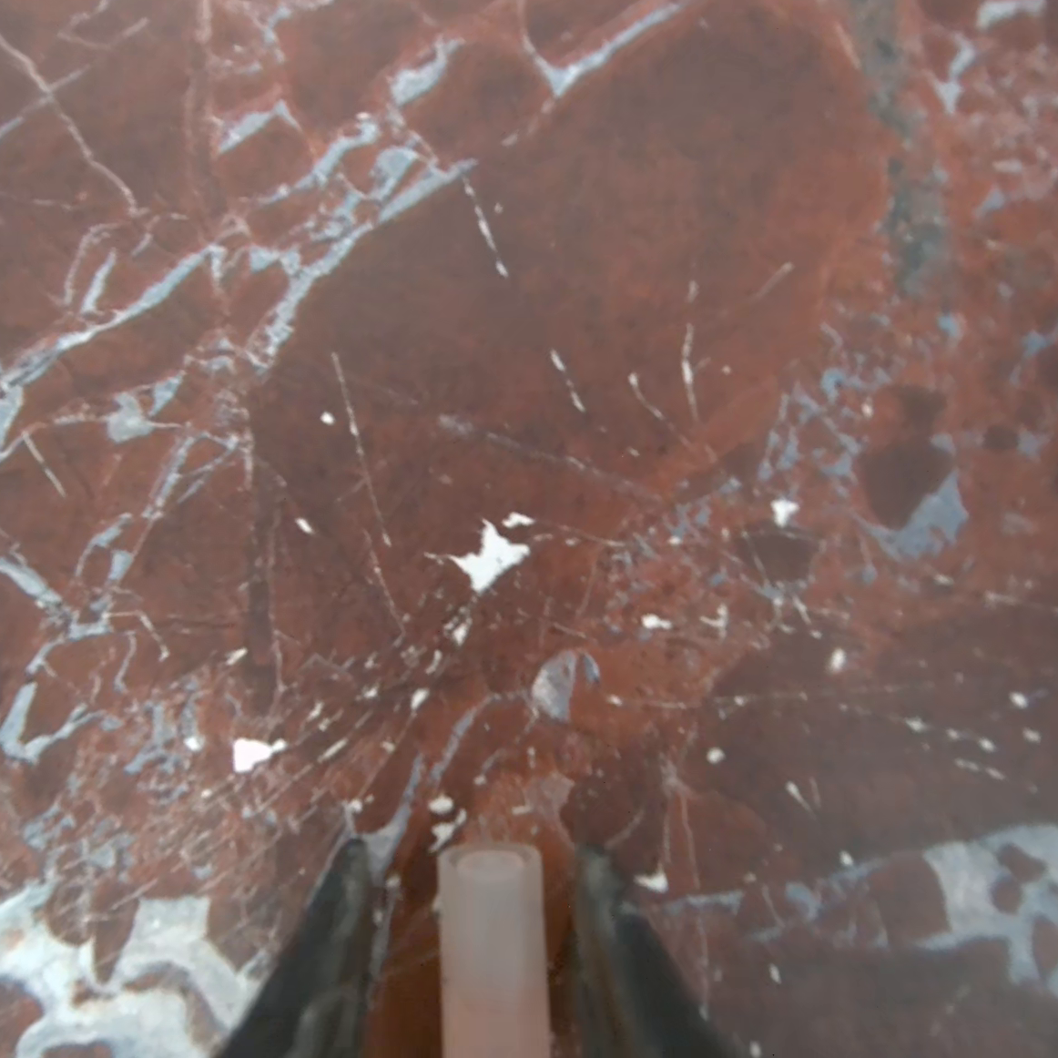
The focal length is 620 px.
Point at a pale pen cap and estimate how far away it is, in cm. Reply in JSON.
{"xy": [494, 952], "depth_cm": 9.2}
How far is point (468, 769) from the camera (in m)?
0.101
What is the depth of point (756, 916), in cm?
9.7
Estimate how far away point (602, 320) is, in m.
0.114
